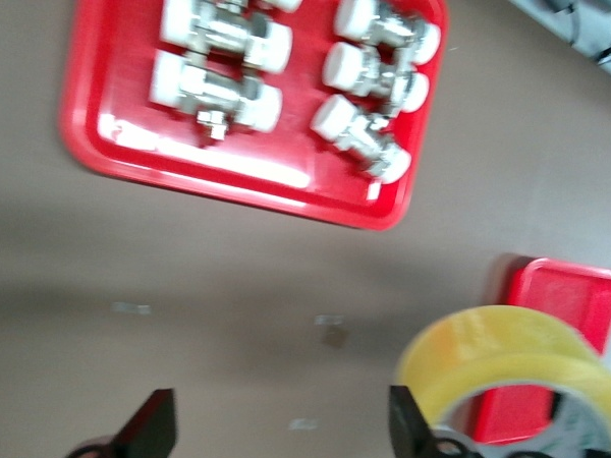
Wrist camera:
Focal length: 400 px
Expressed in the hand's own frame, the displacement to the plain red rectangular plastic tray at x=283, y=170 is 16 millimetres left, 121 millimetres up and 254 millimetres forward.
The tape at x=479, y=350 lies ahead of the gripper tips, along the gripper axis, by 59 millimetres.
To line up with the tape at x=479, y=350, the gripper must shift right.
